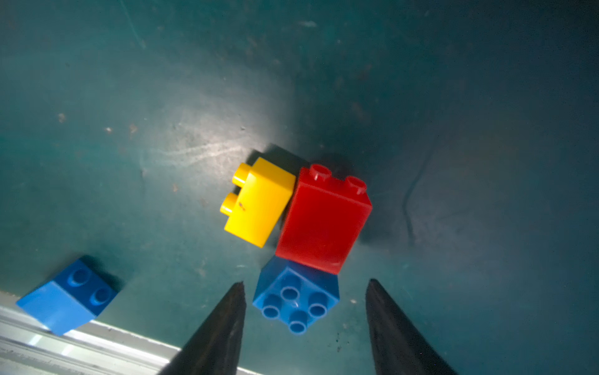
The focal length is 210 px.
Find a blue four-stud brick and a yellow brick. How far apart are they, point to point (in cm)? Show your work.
Blue four-stud brick: pixel (297, 300), depth ≈ 9.9 cm
Yellow brick: pixel (259, 202), depth ≈ 8.9 cm
Offset across the image ≈ 4.7 cm
Depth offset = 9.9 - 8.9 = 1.0 cm
Total distance = sqrt(offset across the image^2 + depth offset^2) = sqrt(4.7^2 + 1.0^2) = 4.8 cm
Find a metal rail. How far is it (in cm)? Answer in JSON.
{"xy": [81, 344], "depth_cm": 16.1}
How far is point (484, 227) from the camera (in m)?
0.106
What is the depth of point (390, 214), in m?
0.106
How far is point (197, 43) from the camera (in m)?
0.082
